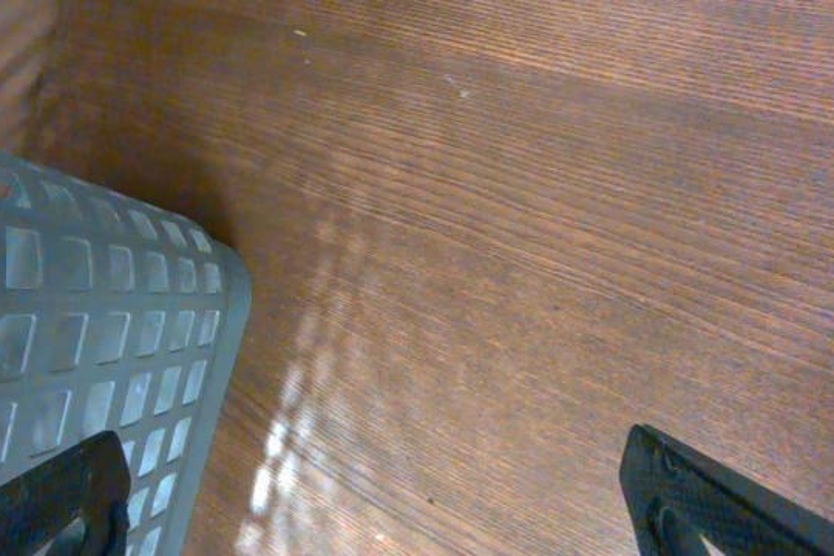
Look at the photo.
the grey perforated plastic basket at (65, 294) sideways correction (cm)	left: 12.3
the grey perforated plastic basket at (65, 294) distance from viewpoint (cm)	19.7
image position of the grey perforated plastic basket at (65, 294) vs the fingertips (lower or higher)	higher
